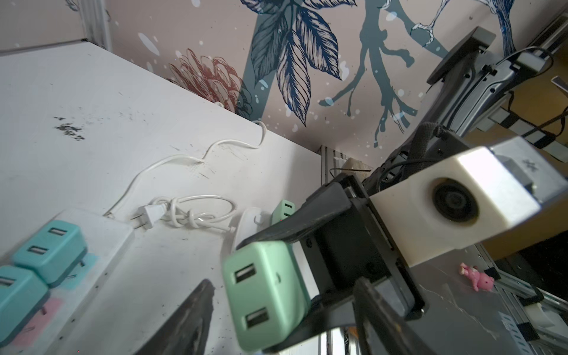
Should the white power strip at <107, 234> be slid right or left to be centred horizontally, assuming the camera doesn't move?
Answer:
right
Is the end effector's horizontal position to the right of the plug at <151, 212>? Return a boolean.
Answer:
true
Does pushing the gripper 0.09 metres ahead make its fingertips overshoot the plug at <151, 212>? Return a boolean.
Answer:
false
